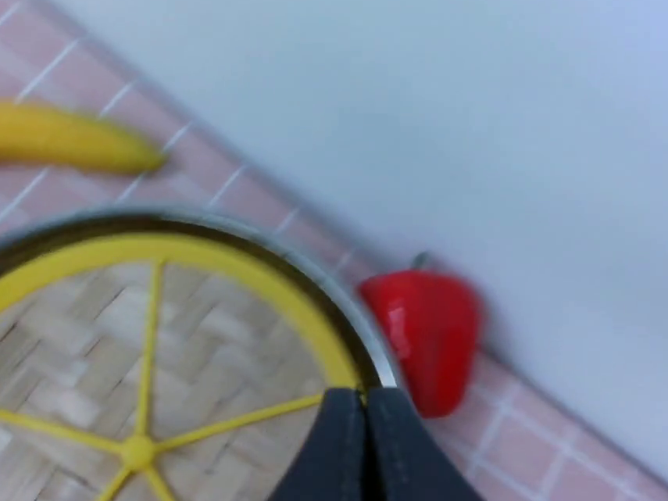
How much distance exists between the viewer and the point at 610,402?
44.3 centimetres

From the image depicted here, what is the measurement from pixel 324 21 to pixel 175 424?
0.21 metres

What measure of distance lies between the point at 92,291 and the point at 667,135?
0.27 meters

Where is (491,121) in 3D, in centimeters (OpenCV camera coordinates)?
(7.1, -5.8, 32.1)

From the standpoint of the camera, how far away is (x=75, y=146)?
1.465 feet

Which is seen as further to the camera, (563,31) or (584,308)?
(584,308)

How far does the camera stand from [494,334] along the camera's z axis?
46.4 centimetres

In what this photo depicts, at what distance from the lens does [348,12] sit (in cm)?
32.6

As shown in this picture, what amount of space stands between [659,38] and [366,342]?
0.20 m

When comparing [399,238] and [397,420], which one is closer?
[397,420]

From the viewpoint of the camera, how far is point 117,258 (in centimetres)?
36.6

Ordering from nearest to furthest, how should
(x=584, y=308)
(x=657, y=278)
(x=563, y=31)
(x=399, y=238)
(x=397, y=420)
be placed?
(x=397, y=420) → (x=563, y=31) → (x=657, y=278) → (x=584, y=308) → (x=399, y=238)

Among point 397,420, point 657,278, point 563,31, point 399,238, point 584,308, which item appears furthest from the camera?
point 399,238

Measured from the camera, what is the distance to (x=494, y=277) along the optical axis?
1.361 ft

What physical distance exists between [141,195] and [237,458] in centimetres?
20.7

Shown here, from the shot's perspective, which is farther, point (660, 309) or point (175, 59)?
point (175, 59)

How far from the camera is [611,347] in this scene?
0.40m

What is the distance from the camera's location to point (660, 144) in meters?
0.28

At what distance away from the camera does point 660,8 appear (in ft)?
0.77

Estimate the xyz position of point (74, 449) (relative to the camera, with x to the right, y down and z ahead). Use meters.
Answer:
(-0.121, 0.093, 0.332)

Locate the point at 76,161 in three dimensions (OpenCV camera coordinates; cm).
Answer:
(-16.3, -5.6, 45.1)

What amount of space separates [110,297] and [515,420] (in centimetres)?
26.5

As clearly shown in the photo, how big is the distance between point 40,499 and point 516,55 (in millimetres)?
287
